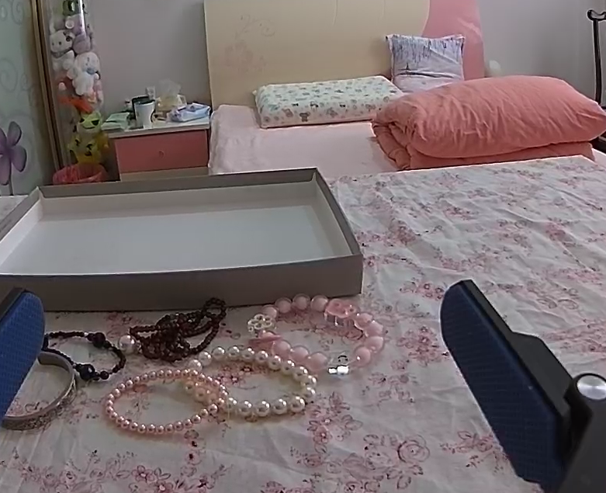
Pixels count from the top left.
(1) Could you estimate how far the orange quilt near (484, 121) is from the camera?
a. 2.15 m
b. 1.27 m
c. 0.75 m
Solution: b
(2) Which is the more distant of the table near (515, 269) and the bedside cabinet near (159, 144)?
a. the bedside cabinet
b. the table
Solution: a
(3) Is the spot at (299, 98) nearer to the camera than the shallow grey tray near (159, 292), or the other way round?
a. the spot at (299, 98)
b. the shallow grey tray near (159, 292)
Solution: b
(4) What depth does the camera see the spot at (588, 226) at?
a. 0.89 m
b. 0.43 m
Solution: b
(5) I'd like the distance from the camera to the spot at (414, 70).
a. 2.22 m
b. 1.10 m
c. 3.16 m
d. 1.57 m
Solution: a
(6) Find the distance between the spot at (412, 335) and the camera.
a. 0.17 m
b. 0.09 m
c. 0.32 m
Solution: c
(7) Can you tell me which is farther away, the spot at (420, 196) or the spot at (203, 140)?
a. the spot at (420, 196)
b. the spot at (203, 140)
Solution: b
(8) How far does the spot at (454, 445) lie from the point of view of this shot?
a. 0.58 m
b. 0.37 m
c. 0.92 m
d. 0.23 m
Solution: d
